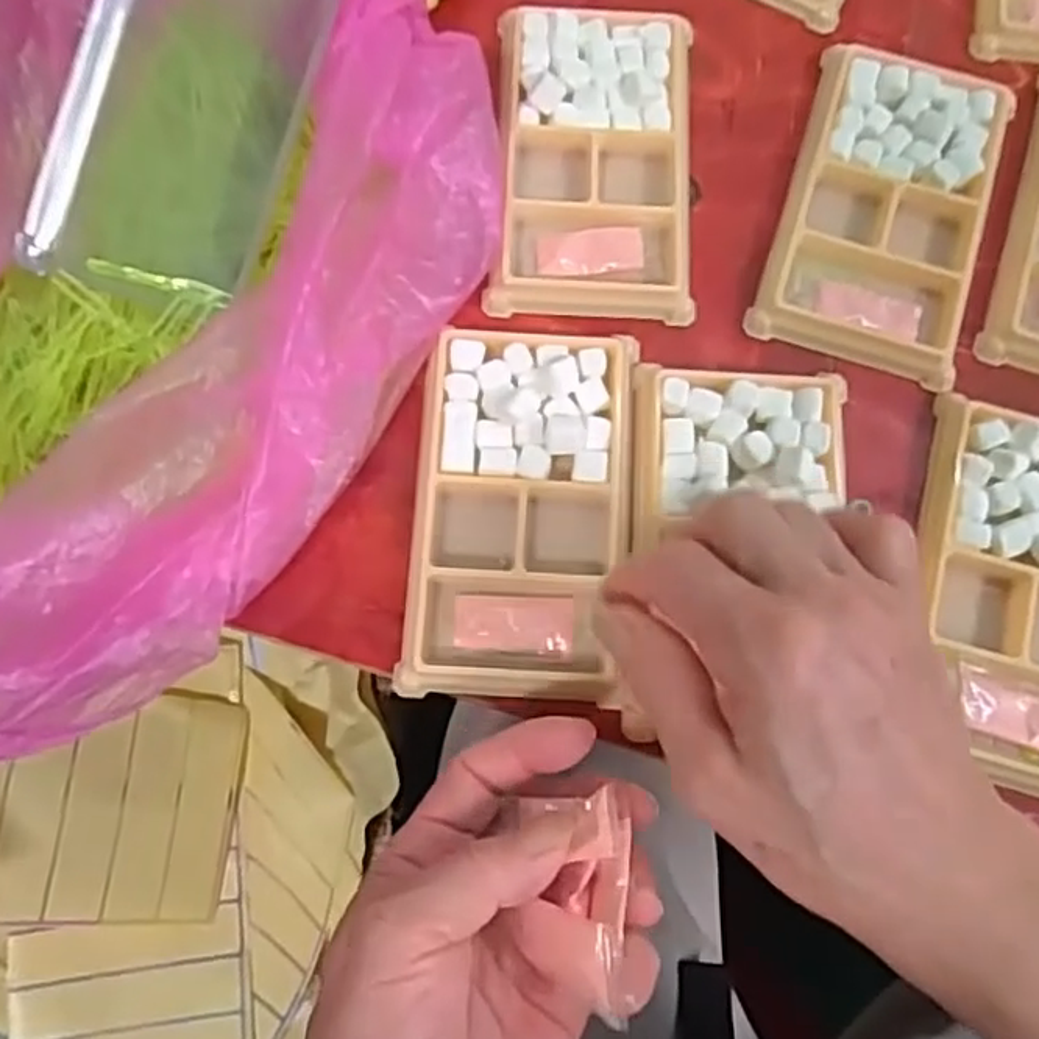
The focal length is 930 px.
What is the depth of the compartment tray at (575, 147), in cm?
37.1
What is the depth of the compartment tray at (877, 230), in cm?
37.0
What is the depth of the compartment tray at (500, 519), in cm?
33.3
